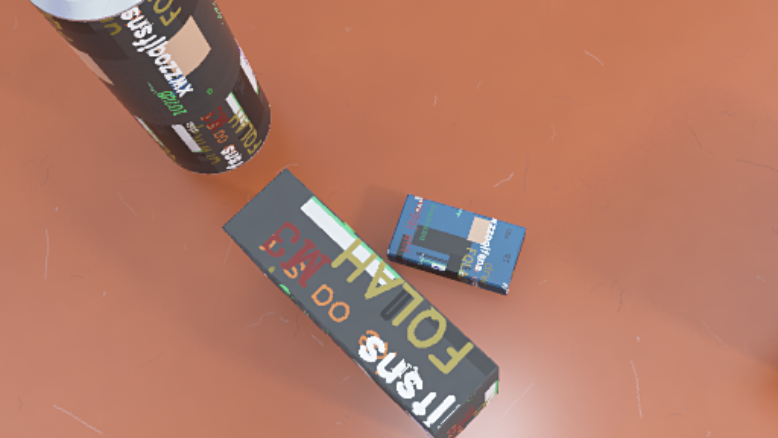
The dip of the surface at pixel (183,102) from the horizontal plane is 90°.
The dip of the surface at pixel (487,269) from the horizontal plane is 0°.
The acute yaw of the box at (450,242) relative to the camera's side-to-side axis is 19°.
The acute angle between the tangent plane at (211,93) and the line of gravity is 0°.
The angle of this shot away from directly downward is 21°.
